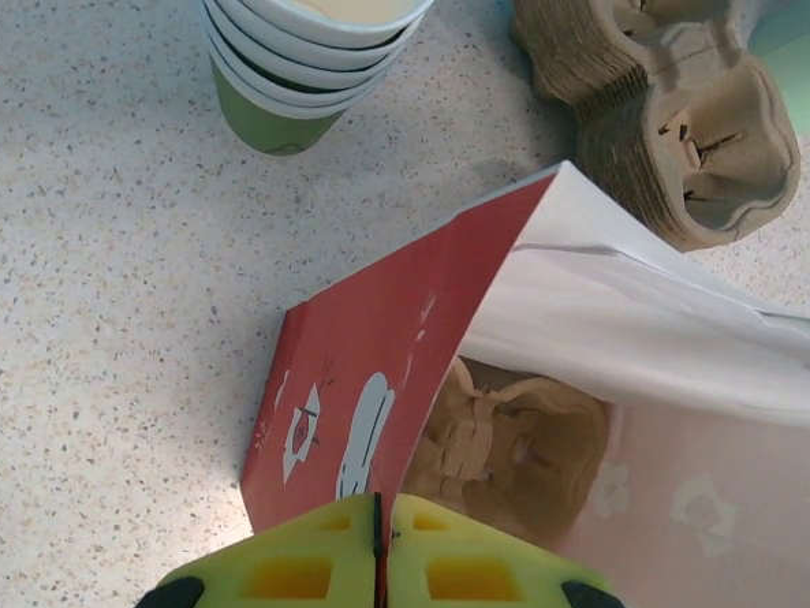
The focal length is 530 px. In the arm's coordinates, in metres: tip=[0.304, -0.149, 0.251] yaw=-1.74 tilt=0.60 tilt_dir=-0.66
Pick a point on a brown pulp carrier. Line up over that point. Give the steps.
Brown pulp carrier: at (518, 451)
Where the gripper would land: (262, 404)
Gap right in the picture ≈ 0.147 m
Gap up in the picture ≈ -0.028 m
Picture right, in the arm's axes = (cos(yaw), sin(yaw)) = (cos(-1.74), sin(-1.74)) = (-0.168, -0.986)
Picture up, in the arm's axes = (-sin(yaw), cos(yaw)) = (0.986, -0.168)
Move = gap right * picture right + gap up * picture up = 0.147 * (-0.168, -0.986) + (-0.028) * (0.986, -0.168) = (-0.052, -0.140) m
Goal = tip + move = (0.304, -0.149) + (-0.052, -0.140) = (0.252, -0.289) m
Distance to move = sqrt((-0.052)^2 + (-0.140)^2) = 0.149 m
Lined up already (within 0.02 m)? 0.149 >= 0.02, so no
